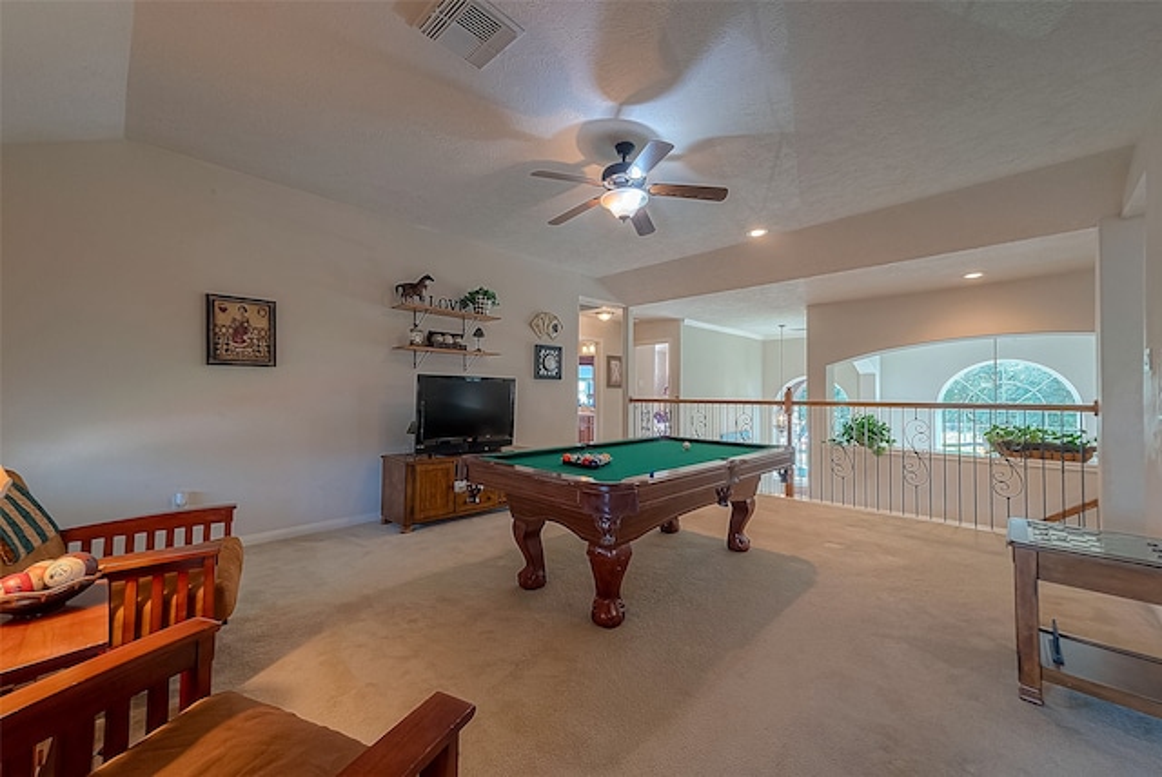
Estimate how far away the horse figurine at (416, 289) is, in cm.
390.4
